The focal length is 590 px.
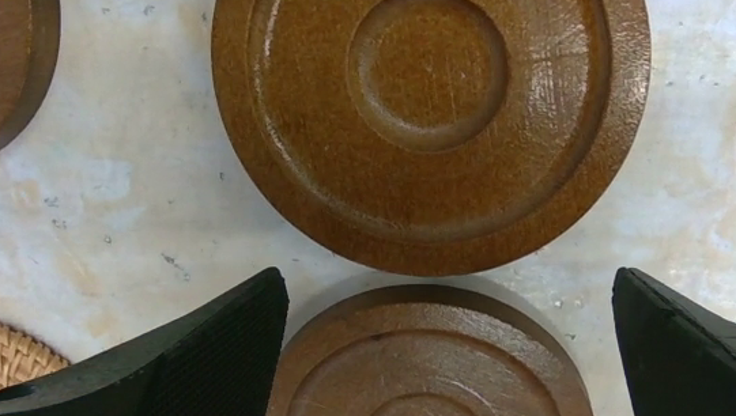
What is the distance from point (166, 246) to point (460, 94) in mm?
101

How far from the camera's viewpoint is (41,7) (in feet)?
0.534

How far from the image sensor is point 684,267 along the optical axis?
162mm

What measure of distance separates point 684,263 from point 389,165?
0.299 feet

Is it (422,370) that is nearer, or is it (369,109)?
(369,109)

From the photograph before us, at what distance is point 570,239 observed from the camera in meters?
0.165

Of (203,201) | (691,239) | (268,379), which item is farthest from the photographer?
(203,201)

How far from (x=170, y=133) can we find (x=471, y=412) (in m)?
0.123

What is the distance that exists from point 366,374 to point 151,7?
12.0 centimetres

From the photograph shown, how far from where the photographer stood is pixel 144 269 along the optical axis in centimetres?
19.2

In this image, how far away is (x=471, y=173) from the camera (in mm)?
155

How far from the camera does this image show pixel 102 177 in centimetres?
18.4

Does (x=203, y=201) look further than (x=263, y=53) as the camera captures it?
Yes

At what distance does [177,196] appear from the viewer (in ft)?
0.597

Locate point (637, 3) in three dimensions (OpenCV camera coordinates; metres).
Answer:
(0.064, -0.049, 0.133)

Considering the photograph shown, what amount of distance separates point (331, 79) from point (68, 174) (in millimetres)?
88

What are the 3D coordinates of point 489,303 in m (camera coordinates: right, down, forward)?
(0.036, 0.028, 0.171)

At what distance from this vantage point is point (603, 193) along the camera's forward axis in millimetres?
148

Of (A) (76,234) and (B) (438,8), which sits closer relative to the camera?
(B) (438,8)

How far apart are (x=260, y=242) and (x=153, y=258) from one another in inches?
1.38

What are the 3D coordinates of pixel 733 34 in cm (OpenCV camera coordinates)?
(9.4, -4.5, 14.0)

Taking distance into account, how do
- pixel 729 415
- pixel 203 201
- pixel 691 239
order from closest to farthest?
pixel 729 415 < pixel 691 239 < pixel 203 201

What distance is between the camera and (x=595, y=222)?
16.2 cm
